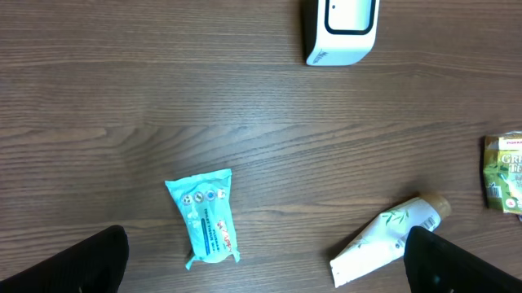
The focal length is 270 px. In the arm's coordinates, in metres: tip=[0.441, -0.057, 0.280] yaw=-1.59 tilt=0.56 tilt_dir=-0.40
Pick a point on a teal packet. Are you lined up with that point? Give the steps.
Teal packet: pixel (200, 191)
Going straight down, the gripper lands at: (216, 183)
Offset right in the picture ~ -0.021 m
Offset up in the picture ~ -0.010 m
Picture right, in the arm's axes = (cos(yaw), sin(yaw)) = (cos(-1.59), sin(-1.59)) = (-0.019, -1.000)
Picture up, in the arm's axes = (-sin(yaw), cos(yaw)) = (1.000, -0.019)
Move = offset right * picture right + offset up * picture up = -0.021 * (-0.019, -1.000) + (-0.010) * (1.000, -0.019) = (-0.010, 0.021) m
Target = tip + move = (0.441, -0.057) + (-0.010, 0.021) = (0.431, -0.036) m
Length of the move = sqrt((-0.010)**2 + 0.021**2) = 0.023 m
Lined up (within 0.02 m)? 0.023 >= 0.02, so no
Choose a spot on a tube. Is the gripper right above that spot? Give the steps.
Tube: pixel (376, 247)
Going straight down, the gripper lands at: (216, 183)
Offset right in the picture ~ 0.236 m
Offset up in the picture ~ -0.096 m
Picture right, in the arm's axes = (cos(yaw), sin(yaw)) = (cos(-1.59), sin(-1.59)) = (-0.019, -1.000)
Picture up, in the arm's axes = (-sin(yaw), cos(yaw)) = (1.000, -0.019)
Move = offset right * picture right + offset up * picture up = 0.236 * (-0.019, -1.000) + (-0.096) * (1.000, -0.019) = (-0.100, -0.234) m
Target = tip + move = (0.441, -0.057) + (-0.100, -0.234) = (0.341, -0.291) m
Length of the move = sqrt((-0.100)**2 + (-0.234)**2) = 0.254 m
Lined up (within 0.02 m)? 0.254 >= 0.02, so no
